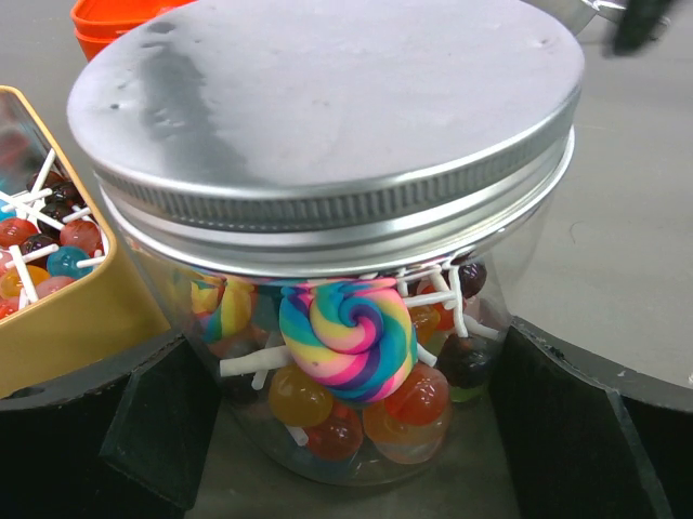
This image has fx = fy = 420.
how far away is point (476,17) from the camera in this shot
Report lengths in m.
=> 0.077
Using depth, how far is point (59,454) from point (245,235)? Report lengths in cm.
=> 4.6
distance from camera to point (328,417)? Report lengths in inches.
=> 3.5
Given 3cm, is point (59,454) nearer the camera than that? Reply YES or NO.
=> NO
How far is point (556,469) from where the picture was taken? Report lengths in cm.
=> 9.1
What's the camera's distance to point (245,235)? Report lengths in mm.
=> 54
